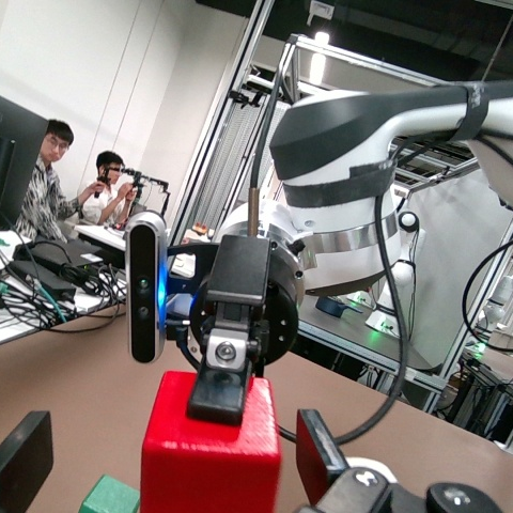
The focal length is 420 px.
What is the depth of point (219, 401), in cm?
15.3
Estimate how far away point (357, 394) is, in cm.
109.0
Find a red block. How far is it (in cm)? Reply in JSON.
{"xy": [201, 465], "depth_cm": 13.9}
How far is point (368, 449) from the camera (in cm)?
80.4
